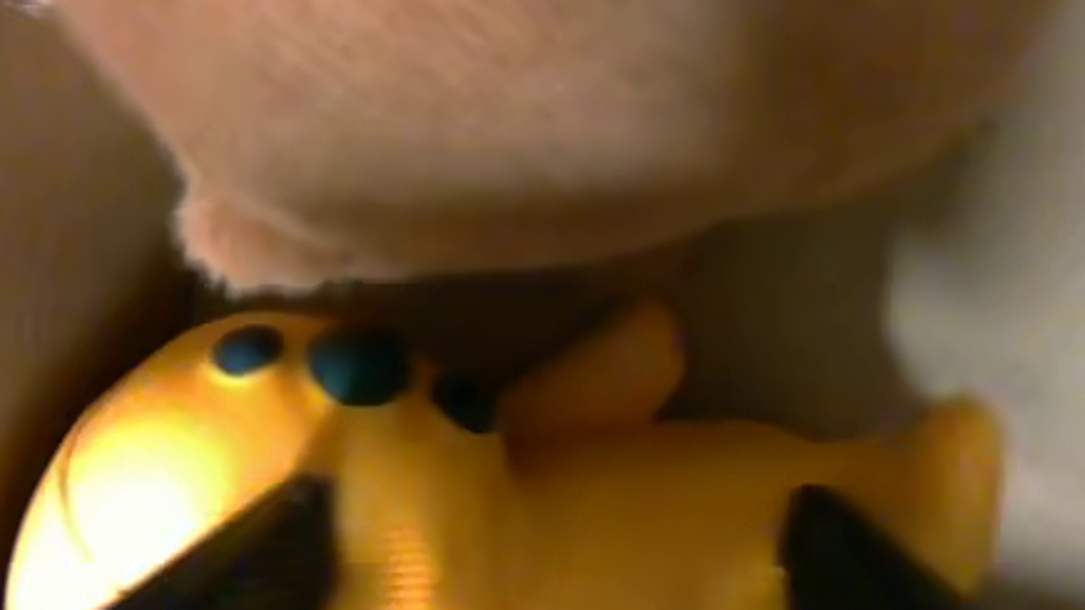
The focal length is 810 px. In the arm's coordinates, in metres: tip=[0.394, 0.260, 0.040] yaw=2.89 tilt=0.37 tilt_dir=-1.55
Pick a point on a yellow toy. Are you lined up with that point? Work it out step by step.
Yellow toy: at (558, 526)
Going straight down, the gripper lands at: (557, 528)
Gap right in the image ≈ 0.000 m
Gap up in the image ≈ 0.000 m
Image right, in the arm's axes = (cos(yaw), sin(yaw)) = (cos(2.89), sin(2.89)) = (-0.969, 0.249)
Image up, in the arm's axes = (-sin(yaw), cos(yaw)) = (-0.249, -0.969)
Move = gap right * image right + gap up * image up = 0.000 * (-0.969, 0.249) + 0.000 * (-0.249, -0.969) = (0.000, 0.000) m
Target = tip + move = (0.394, 0.260) + (0.000, 0.000) = (0.394, 0.260) m
Distance to move = sqrt(0.000^2 + 0.000^2) = 0.000 m
Lined up (within 0.02 m)? 0.000 < 0.02, so yes
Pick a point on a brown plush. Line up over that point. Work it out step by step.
Brown plush: at (498, 38)
Going straight down, the gripper lands at: (557, 528)
Gap right in the image ≈ -0.002 m
Gap up in the image ≈ 0.055 m
Image right, in the arm's axes = (cos(yaw), sin(yaw)) = (cos(2.89), sin(2.89)) = (-0.969, 0.249)
Image up, in the arm's axes = (-sin(yaw), cos(yaw)) = (-0.249, -0.969)
Move = gap right * image right + gap up * image up = -0.002 * (-0.969, 0.249) + 0.055 * (-0.249, -0.969) = (-0.012, -0.054) m
Target = tip + move = (0.394, 0.260) + (-0.012, -0.054) = (0.382, 0.206) m
Distance to move = sqrt((-0.012)^2 + (-0.054)^2) = 0.055 m
Lined up already (within 0.02 m)? 0.055 >= 0.02, so no
